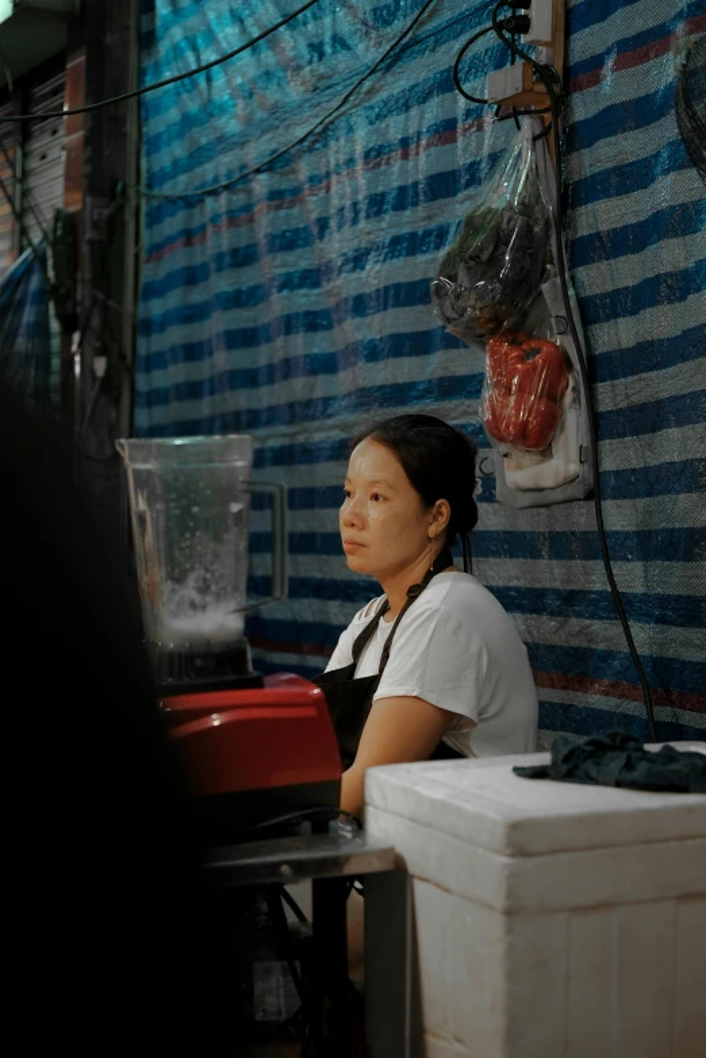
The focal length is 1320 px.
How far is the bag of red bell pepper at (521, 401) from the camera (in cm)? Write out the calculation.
Endpoints: (525, 337), (525, 451)
Real size ≈ 28.2 cm
Size in the image = 451 - 337 = 114 px
Depth = focal length · real size / size in the image = 1320 · 28.2 / 114 = 326.5 cm
